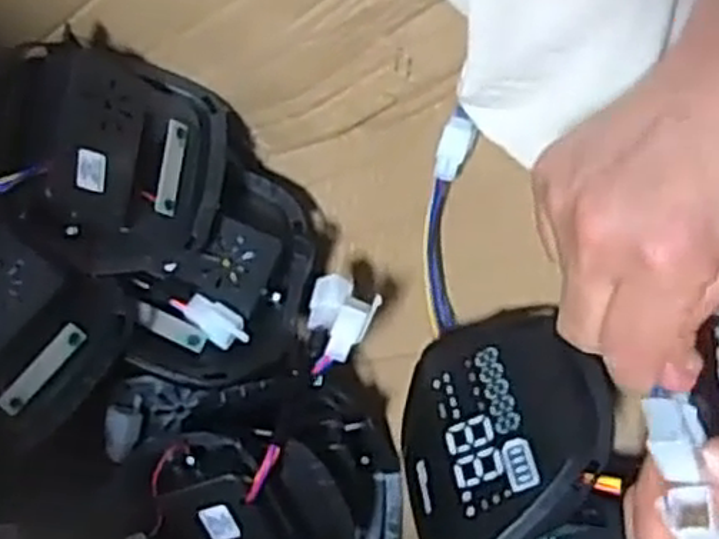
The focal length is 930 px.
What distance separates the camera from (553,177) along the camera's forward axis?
338mm

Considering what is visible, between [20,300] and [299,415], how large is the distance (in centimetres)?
16.2

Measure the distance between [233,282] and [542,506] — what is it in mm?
209

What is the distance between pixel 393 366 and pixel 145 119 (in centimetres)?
20.3

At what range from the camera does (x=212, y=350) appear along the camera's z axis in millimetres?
507

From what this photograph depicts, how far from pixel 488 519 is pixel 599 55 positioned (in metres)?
0.202

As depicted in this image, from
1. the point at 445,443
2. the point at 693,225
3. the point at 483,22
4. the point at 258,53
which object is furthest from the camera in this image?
the point at 258,53

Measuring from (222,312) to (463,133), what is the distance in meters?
0.159

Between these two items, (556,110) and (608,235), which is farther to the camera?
(556,110)

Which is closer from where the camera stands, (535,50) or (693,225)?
(693,225)

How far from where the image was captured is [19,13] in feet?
1.658

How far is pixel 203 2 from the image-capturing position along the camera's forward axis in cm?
47.6

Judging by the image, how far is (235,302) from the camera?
0.508m

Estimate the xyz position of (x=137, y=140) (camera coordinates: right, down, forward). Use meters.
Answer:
(-0.123, -0.071, 0.502)

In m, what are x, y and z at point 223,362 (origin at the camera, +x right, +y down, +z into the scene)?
(-0.075, 0.051, 0.506)

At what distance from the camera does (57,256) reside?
1.587 feet

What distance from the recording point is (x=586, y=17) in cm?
38.5

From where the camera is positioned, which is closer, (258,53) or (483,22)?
(483,22)

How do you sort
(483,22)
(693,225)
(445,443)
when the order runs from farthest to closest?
(445,443) → (483,22) → (693,225)

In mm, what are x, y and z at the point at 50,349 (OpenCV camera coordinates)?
(-163, 42, 478)

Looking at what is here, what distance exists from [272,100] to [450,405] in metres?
0.197

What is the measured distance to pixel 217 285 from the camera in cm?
51.3

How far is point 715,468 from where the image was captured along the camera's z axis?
1.104 feet
